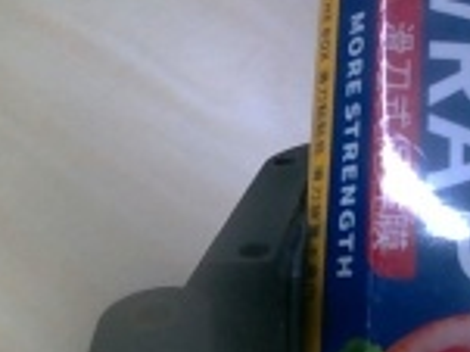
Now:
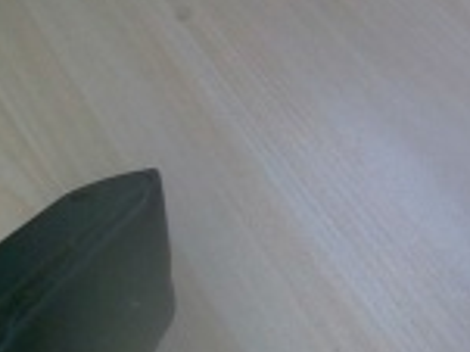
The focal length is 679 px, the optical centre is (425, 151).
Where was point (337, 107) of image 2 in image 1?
[72, 242]
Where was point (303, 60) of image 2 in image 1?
[27, 200]
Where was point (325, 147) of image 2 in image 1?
[68, 290]
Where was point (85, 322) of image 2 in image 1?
on the gripper
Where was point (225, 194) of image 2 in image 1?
out of view
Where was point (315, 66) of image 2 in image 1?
[41, 203]
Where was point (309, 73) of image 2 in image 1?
[36, 212]
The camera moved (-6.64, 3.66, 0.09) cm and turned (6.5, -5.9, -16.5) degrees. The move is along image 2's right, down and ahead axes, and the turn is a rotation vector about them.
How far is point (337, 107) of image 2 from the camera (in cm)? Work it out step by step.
In image 1: (72, 242)
Lens distortion: small
Corrected for the turn = (72, 242) rotated by (-6.5, 5.9, 16.5) degrees = (131, 223)
Parallax in x = 131 - 337 = -206 px
Pixels from centre = 131 - 425 = -294 px
Depth = (focal length * move right - pixels from centre * move ahead) / parallax = (679 * (-6.64) - (-294) * 0.09) / (-206) = (-4508.56 - (-26.46)) / (-206) = -4482.1 / (-206) = 21.8 cm
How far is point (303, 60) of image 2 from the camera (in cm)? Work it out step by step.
In image 1: (27, 200)
Lens distortion: small
Corrected for the turn = (27, 200) rotated by (-6.5, 5.9, 16.5) degrees = (105, 172)
Parallax in x = 105 - 303 = -198 px
Pixels from centre = 105 - 425 = -320 px
Depth = (focal length * move right - pixels from centre * move ahead) / parallax = (679 * (-6.64) - (-320) * 0.09) / (-198) = (-4508.56 - (-28.8)) / (-198) = -4479.76 / (-198) = 22.6 cm
